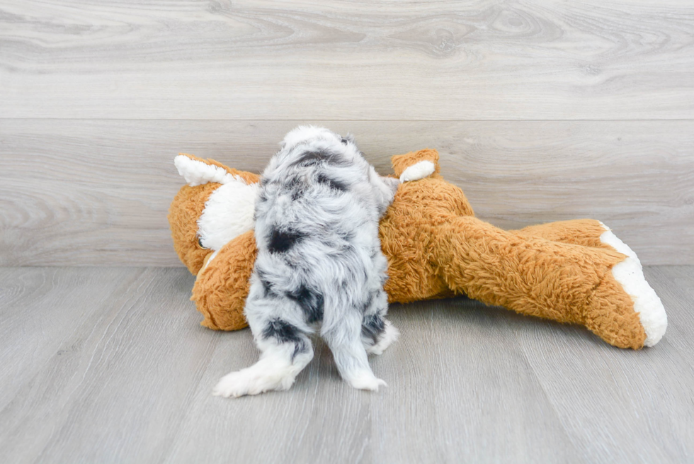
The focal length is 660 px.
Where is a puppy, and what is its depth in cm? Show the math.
Pixel: (316, 264)
Edges: (288, 387), (331, 132)
Span in pixels = √((331 − 288)² + (387 − 132)²) = 259 px
Real span ≈ 24.1 cm
Depth = focal length × real span ÷ span in pixels = 660 × 24.1 ÷ 259 = 61.4 cm
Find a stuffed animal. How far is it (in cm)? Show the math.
Pixel: (427, 252)
Edges: (168, 217), (653, 291)
Span in pixels = √((653 − 168)² + (291 − 217)²) = 491 px
Real span ≈ 51.9 cm
Depth = focal length × real span ÷ span in pixels = 660 × 51.9 ÷ 491 = 69.8 cm
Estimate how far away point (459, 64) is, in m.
0.778
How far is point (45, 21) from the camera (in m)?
0.777
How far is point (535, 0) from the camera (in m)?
0.762
